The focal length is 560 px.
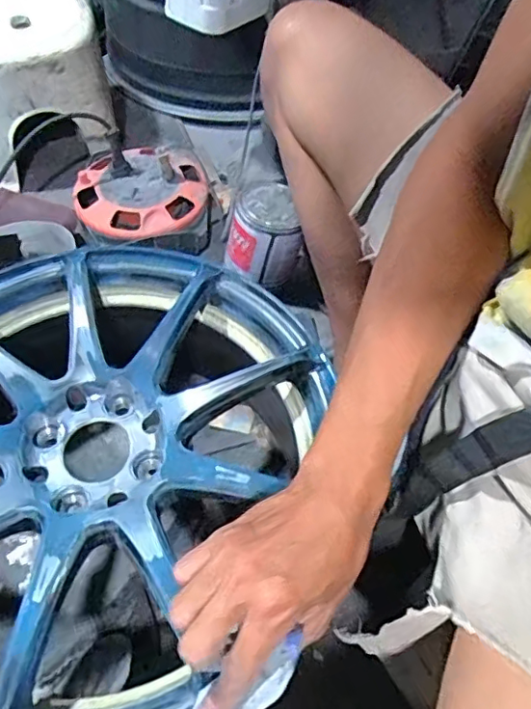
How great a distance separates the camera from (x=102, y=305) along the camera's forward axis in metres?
0.601

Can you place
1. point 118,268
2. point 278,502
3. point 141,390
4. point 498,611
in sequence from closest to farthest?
point 498,611
point 278,502
point 141,390
point 118,268

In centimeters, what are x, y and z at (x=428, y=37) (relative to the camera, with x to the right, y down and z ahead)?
(37.5, -73.5, 128.1)

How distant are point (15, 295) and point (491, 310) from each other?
448 millimetres

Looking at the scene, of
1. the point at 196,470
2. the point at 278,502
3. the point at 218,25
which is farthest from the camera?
the point at 218,25

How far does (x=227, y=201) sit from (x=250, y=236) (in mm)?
183

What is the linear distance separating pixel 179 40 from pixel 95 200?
1.309ft

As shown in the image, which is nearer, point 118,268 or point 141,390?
point 141,390

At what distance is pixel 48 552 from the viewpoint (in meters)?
0.410

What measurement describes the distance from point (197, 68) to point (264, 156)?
278mm

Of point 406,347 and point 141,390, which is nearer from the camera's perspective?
point 406,347

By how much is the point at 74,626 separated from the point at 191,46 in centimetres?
91.3

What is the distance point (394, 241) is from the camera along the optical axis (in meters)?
0.369

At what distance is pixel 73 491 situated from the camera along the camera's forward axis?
1.553 ft

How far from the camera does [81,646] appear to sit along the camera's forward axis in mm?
543

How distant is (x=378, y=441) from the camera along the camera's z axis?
0.367 meters

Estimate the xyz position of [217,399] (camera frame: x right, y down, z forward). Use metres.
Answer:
(-0.044, 0.039, 0.494)

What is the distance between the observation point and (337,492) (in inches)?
14.32

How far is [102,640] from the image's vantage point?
53.6cm

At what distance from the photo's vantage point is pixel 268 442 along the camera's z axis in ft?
2.275

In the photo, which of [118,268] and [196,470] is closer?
[196,470]

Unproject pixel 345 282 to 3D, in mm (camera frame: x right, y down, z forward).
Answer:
(80, -75, 577)

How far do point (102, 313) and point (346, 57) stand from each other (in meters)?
0.352
